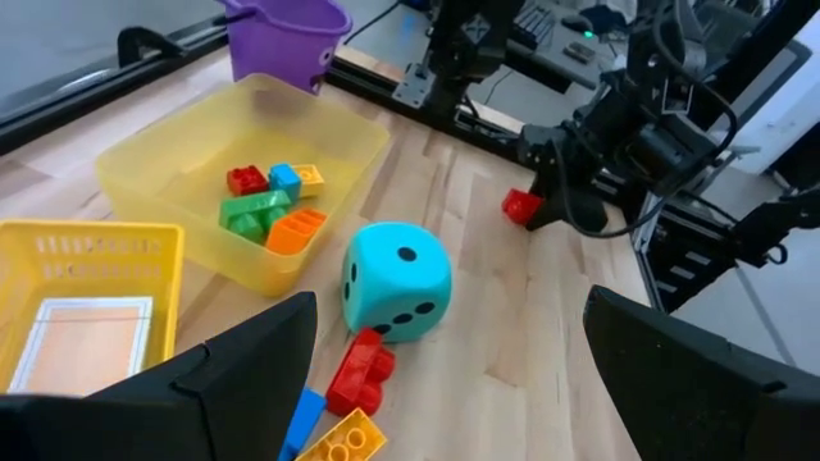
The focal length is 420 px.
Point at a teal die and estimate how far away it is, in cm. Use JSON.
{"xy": [397, 277], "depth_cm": 33.0}
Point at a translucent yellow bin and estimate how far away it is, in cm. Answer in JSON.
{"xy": [260, 126], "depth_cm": 53.8}
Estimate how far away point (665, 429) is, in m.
0.077
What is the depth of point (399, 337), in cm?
37.1
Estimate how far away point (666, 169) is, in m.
0.443
